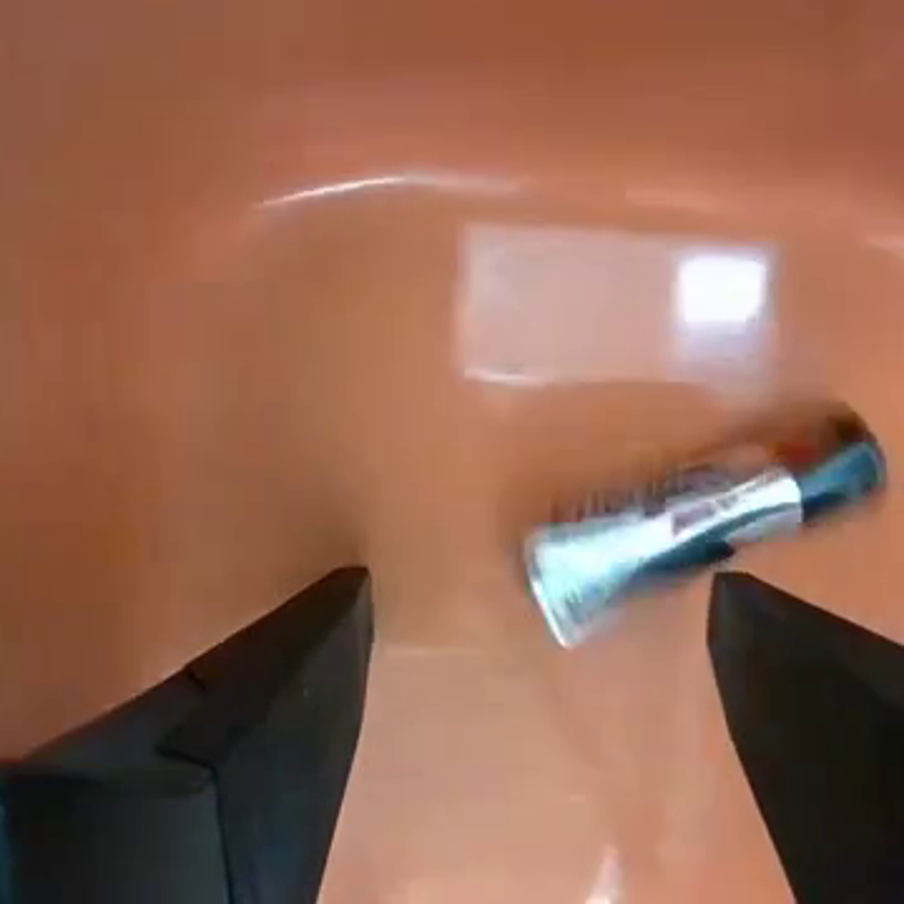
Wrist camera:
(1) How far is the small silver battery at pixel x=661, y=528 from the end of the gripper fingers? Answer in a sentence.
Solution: The distance separating the small silver battery at pixel x=661, y=528 from the fingertips is 25 mm.
